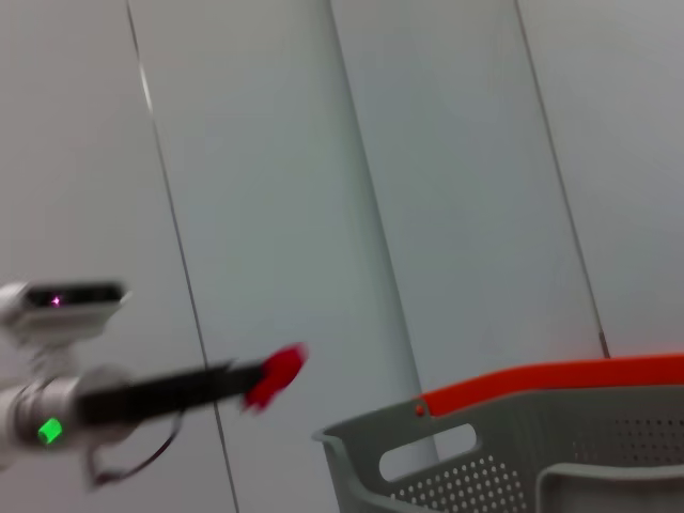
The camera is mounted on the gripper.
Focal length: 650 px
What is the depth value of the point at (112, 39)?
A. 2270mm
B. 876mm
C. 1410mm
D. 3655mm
B. 876mm
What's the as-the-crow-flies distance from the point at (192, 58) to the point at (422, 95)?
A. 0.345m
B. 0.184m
A. 0.345m
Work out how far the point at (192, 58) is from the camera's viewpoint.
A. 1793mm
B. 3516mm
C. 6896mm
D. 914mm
D. 914mm
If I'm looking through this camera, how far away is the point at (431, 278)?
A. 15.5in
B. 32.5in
B. 32.5in
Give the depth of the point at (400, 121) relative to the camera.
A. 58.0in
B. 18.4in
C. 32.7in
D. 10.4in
C. 32.7in
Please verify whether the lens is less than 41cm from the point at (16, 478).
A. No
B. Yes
A. No
